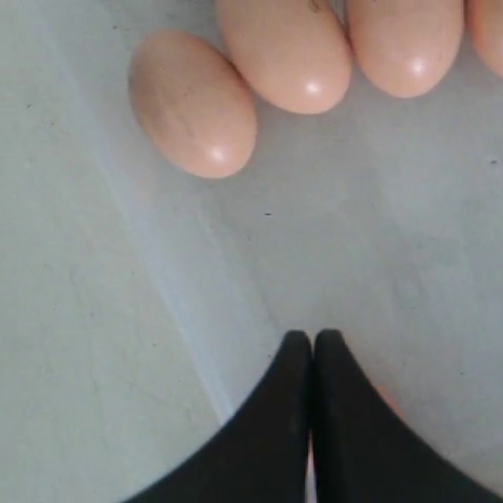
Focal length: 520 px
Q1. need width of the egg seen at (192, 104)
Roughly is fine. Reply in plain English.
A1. I'd estimate 38 millimeters.

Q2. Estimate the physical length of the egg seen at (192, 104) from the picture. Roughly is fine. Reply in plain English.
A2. About 55 millimeters.

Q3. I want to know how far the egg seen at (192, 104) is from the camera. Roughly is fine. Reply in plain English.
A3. Close to 183 millimeters.

